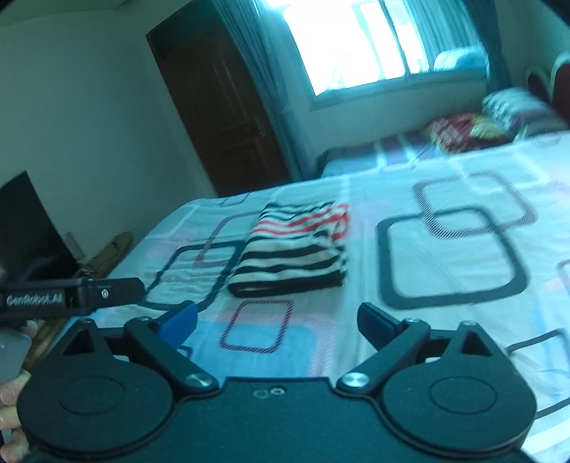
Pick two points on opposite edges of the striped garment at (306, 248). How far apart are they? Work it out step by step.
Physical size ≈ 20.1 cm
Endpoints: (242, 251), (345, 247)
Size in pixels = √((345 − 242)² + (251 − 247)²) = 103 px
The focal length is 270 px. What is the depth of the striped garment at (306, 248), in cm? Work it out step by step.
Depth = focal length × physical size / size in pixels = 270 × 20.1 / 103 = 52.7 cm
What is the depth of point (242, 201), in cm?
88.6
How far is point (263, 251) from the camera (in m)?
0.514
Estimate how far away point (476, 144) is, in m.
1.107
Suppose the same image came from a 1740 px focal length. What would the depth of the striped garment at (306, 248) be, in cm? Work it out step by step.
Depth = focal length × physical size / size in pixels = 1740 × 20.1 / 103 = 339.6 cm
